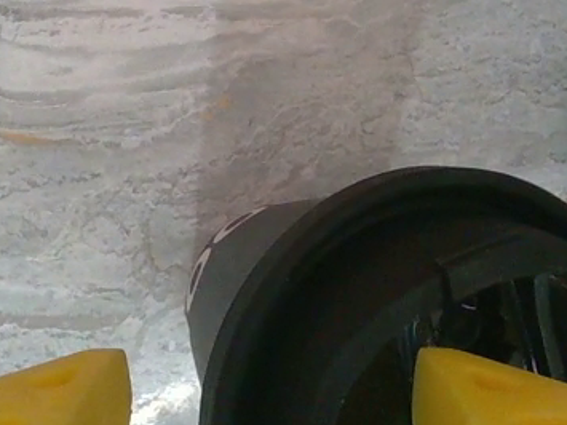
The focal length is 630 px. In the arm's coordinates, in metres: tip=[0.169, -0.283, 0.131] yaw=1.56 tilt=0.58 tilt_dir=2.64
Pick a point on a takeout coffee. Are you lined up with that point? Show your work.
Takeout coffee: pixel (382, 323)
Spot straight below the gripper: (268, 381)
Error right in the image ≈ 0.014 m
Error up in the image ≈ 0.010 m
Image right, in the arm's axes = (cos(yaw), sin(yaw)) = (cos(1.56), sin(1.56)) = (0.011, 1.000)
Image up, in the arm's axes = (-sin(yaw), cos(yaw)) = (-1.000, 0.011)
Move = error right × image right + error up × image up = 0.014 × (0.011, 1.000) + 0.010 × (-1.000, 0.011) = (-0.010, 0.014) m
Target = tip + move = (0.169, -0.283) + (-0.010, 0.014) = (0.159, -0.269) m
Distance to move = √((-0.010)² + 0.014²) = 0.017 m
Lined up (within 0.02 m)? 0.017 < 0.02, so yes
